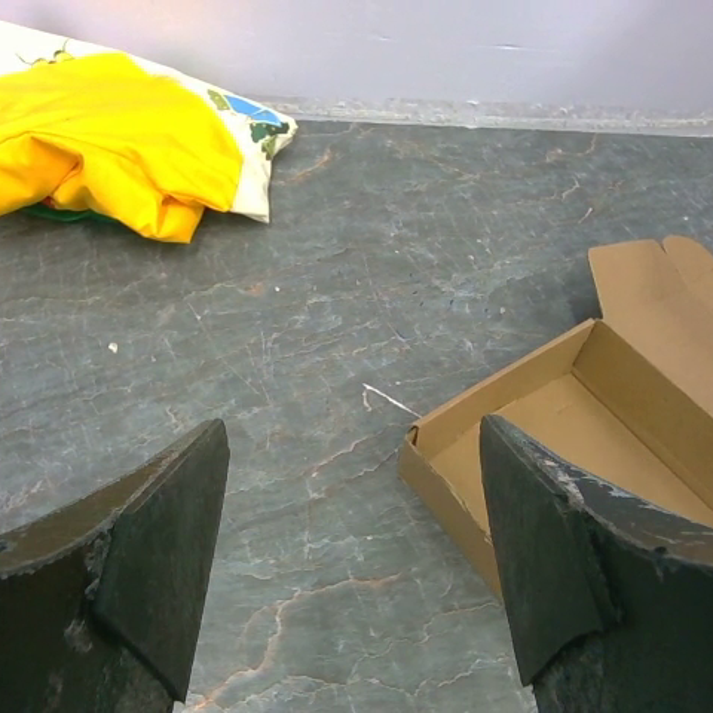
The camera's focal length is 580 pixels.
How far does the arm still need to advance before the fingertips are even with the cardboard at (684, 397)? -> Around 15.8 cm.
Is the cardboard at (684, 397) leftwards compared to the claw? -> No.
